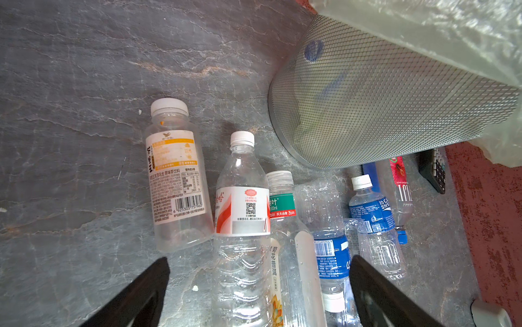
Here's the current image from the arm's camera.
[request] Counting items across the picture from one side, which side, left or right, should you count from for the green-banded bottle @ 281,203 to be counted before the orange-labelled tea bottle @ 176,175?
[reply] right
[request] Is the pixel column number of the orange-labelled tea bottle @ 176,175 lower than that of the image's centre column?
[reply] yes
